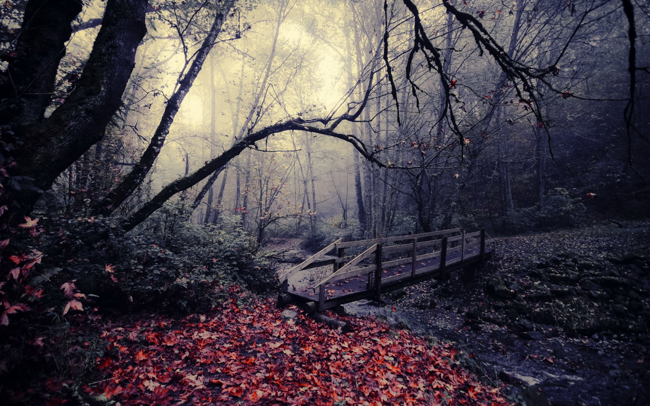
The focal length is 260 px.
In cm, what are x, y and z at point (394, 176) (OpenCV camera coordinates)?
(381, -146, 1444)

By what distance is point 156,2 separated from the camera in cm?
876

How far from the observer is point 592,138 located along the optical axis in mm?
16266

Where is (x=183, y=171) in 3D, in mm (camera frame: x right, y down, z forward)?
(-17027, -3854, 31594)

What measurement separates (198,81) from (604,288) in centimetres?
2866

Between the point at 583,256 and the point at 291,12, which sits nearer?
the point at 583,256

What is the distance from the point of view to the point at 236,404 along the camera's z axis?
10.8 feet

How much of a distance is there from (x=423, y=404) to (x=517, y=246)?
10.5m

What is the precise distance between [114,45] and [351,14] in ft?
52.2

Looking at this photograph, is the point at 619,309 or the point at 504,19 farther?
the point at 504,19

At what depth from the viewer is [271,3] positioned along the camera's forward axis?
1582cm

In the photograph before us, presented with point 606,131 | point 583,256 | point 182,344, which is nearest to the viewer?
point 182,344

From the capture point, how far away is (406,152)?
16.2m

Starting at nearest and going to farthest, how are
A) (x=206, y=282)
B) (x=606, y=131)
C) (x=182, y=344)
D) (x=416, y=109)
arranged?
(x=182, y=344), (x=206, y=282), (x=416, y=109), (x=606, y=131)

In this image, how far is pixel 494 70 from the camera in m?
15.0

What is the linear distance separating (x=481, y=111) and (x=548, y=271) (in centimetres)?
733

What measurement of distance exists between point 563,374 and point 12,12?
14185mm

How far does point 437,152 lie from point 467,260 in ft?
18.1

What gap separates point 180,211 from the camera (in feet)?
28.0

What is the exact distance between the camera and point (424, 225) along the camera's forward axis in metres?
10.8

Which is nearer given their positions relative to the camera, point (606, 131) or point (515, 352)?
point (515, 352)

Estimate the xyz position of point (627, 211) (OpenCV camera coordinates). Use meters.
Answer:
(14.91, 0.44, 12.95)

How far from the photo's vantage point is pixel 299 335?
5367mm
